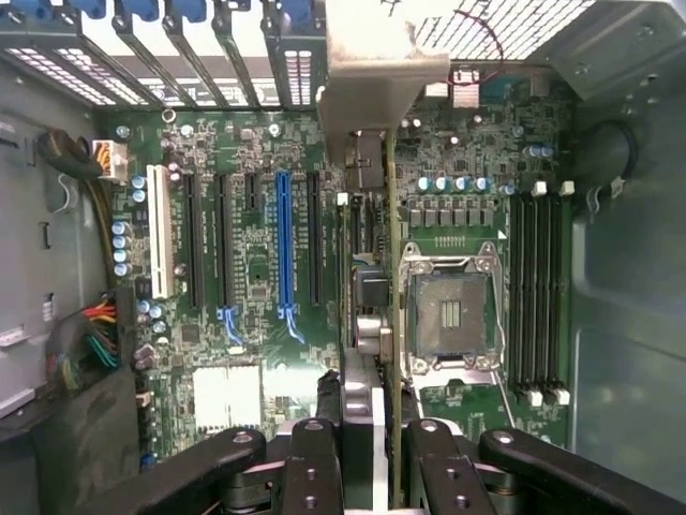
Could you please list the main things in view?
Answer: Motherboard, computer case, upright card, black gripper, cables
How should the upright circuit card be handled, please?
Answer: Hold it gently by its edges or bracket, keeping clear of its contacts and components.
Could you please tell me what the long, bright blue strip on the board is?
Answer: It is an expansion slot for plugging in a card.
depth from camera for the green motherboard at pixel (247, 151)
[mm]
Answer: 285
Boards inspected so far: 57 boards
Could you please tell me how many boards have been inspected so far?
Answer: 57 boards
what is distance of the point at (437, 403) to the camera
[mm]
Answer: 305
